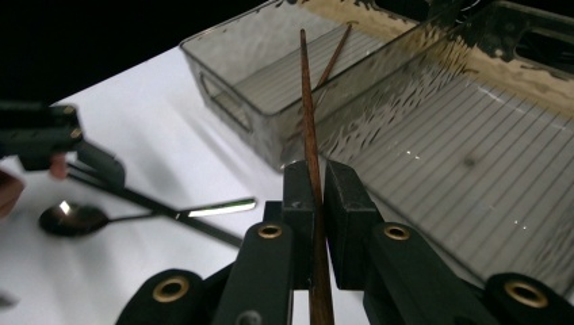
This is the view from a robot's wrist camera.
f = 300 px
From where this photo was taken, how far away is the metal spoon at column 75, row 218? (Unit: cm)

Maybe 25.5 cm.

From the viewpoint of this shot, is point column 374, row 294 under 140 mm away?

yes

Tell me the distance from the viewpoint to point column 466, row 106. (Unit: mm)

Roughly 303 mm.

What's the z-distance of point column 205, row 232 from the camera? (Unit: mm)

Maybe 248 mm.

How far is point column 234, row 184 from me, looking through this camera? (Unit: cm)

Maybe 27.6 cm.

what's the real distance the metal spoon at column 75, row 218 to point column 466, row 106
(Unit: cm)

The distance is about 38.9 cm.

